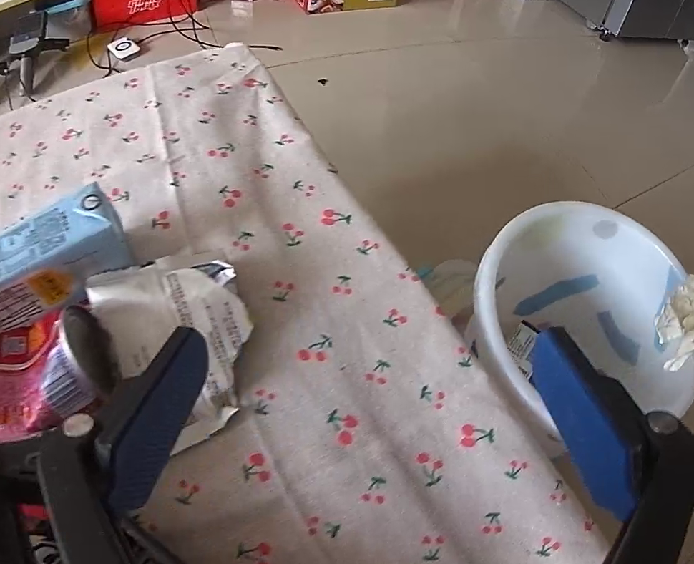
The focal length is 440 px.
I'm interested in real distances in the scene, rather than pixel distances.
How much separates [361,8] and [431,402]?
111.6 cm

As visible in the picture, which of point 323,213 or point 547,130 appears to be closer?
point 323,213

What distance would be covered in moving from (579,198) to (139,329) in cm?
78.3

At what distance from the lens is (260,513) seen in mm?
175

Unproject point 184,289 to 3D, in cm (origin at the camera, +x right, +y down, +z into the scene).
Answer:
(-7.8, 0.5, 20.2)

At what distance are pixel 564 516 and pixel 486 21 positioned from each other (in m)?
1.282

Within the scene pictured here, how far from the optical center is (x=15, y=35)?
684 millimetres

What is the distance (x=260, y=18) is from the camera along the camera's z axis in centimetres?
94.9

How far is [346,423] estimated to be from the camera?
201mm

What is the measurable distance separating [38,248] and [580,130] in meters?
1.007

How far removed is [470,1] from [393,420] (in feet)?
4.490

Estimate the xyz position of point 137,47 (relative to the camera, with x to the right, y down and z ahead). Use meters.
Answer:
(-0.494, -0.517, 0.825)

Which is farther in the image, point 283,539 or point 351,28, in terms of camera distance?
point 351,28

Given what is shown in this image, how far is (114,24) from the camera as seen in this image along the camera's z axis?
865 mm

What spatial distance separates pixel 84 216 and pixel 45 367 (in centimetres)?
7.5

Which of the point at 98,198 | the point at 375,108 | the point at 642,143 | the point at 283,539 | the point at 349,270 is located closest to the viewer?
the point at 283,539

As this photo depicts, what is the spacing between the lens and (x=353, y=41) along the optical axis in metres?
0.921

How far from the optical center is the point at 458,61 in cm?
92.7

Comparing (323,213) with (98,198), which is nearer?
(98,198)

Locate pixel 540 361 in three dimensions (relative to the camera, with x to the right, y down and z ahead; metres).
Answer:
(0.050, 0.022, 0.106)

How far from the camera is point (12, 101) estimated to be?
2.387 ft

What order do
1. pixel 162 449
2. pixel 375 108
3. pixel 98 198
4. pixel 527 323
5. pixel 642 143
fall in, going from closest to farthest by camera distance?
pixel 162 449
pixel 98 198
pixel 527 323
pixel 375 108
pixel 642 143

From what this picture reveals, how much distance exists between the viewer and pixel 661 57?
118.6 cm
